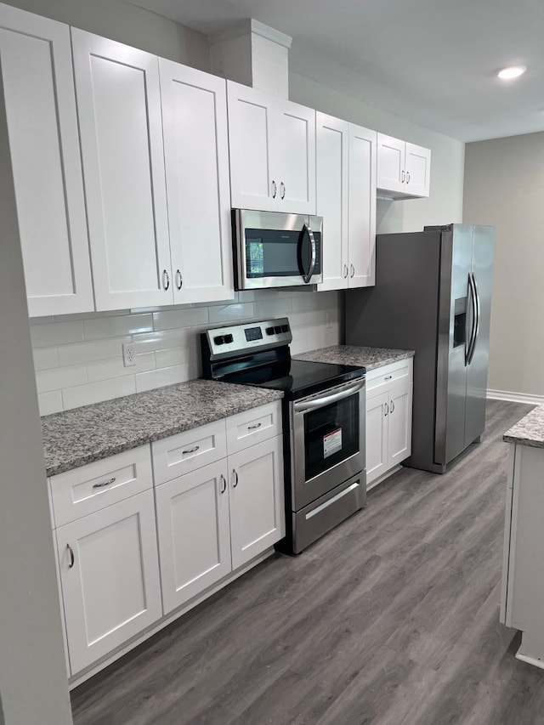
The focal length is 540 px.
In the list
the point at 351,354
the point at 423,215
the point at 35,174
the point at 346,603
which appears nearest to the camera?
the point at 35,174

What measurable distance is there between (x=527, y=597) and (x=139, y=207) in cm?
217

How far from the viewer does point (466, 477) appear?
12.7ft

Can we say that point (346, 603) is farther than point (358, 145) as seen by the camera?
No

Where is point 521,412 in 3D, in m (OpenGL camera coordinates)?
(2.51, -0.50, -5.39)

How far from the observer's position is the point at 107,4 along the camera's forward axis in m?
2.39

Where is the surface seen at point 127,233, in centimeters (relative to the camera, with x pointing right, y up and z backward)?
(-59, 53, -220)

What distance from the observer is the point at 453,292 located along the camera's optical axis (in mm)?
3688

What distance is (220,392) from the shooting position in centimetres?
268

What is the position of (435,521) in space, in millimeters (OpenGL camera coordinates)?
(986, -958, -3230)

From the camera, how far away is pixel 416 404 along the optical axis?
3.94 m

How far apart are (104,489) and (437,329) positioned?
2609 mm

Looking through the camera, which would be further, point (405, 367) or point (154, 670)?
point (405, 367)

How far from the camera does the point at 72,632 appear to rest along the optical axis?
73.3 inches

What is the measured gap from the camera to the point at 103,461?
1909 millimetres

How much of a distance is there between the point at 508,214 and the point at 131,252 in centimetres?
473

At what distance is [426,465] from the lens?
398 centimetres

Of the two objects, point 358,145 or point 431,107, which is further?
point 431,107

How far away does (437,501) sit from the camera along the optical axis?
349 centimetres

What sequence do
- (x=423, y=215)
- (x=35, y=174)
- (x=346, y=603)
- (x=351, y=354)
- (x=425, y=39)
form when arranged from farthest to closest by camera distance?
(x=423, y=215)
(x=351, y=354)
(x=425, y=39)
(x=346, y=603)
(x=35, y=174)

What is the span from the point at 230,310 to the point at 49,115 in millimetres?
1498

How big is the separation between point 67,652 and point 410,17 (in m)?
3.22

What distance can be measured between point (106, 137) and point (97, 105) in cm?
11
